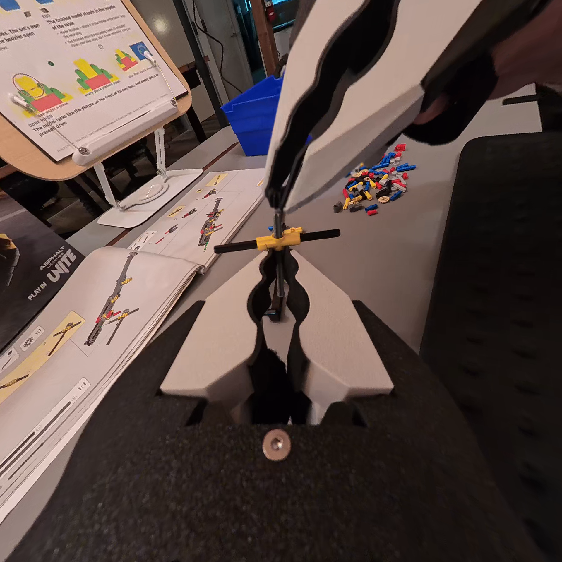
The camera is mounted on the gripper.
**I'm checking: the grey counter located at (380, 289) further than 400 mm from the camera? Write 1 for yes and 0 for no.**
0

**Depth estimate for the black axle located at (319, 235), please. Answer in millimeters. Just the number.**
135

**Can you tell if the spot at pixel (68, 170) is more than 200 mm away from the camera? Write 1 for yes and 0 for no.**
1

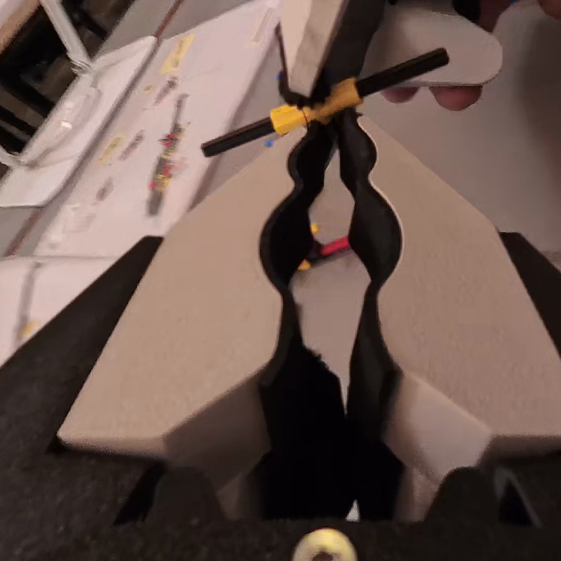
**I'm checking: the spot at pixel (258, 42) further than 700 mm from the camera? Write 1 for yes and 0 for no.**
0

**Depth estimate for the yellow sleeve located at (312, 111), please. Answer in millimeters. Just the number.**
129

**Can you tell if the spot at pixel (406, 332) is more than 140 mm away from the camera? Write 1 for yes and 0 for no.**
0

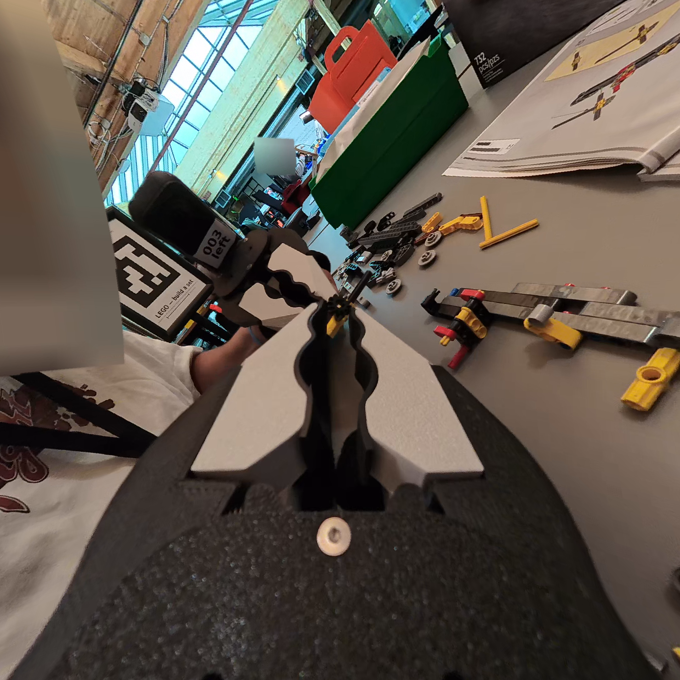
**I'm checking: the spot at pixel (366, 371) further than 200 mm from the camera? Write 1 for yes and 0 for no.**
0

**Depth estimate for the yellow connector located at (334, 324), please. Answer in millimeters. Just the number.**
159

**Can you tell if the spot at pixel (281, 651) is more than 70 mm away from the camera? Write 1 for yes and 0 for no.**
0

